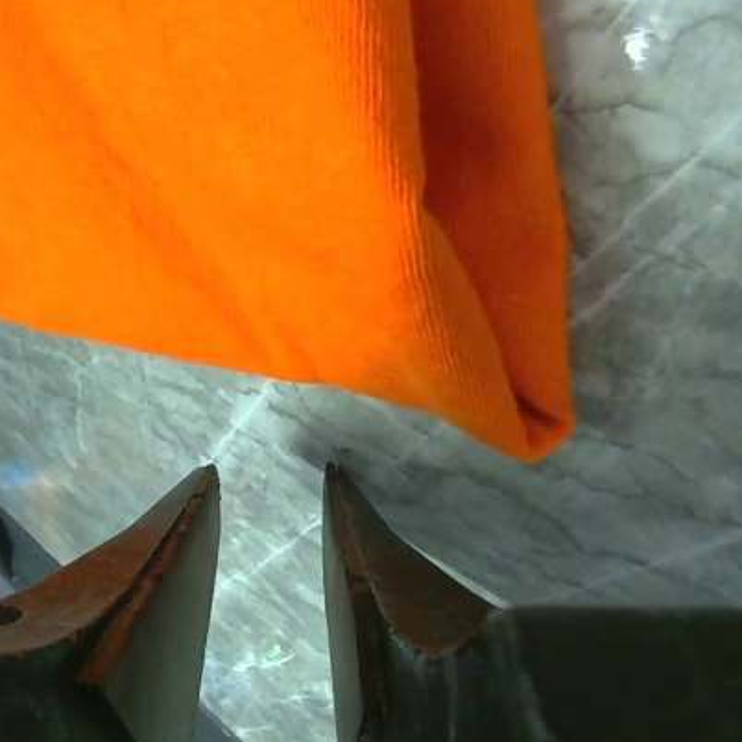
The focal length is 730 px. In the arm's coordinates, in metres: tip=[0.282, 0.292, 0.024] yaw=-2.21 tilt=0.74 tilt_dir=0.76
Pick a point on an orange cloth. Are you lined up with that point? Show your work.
Orange cloth: at (270, 165)
Spot straight below the gripper: (300, 457)
Error right in the picture ≈ 0.013 m (as if seen from straight overhead; perspective puts the point's pixel left of the landing spot)
Error up in the picture ≈ 0.077 m
Picture right, in the arm's axes = (cos(yaw), sin(yaw)) = (cos(-2.21), sin(-2.21)) = (-0.597, -0.803)
Picture up, in the arm's axes = (-sin(yaw), cos(yaw)) = (0.803, -0.597)
Move = error right * picture right + error up * picture up = 0.013 * (-0.597, -0.803) + 0.077 * (0.803, -0.597) = (0.054, -0.056) m
Goal = tip + move = (0.282, 0.292) + (0.054, -0.056) = (0.336, 0.236) m
Distance to move = sqrt(0.054^2 + (-0.056)^2) = 0.078 m
Lined up (within 0.02 m)? 0.078 >= 0.02, so no
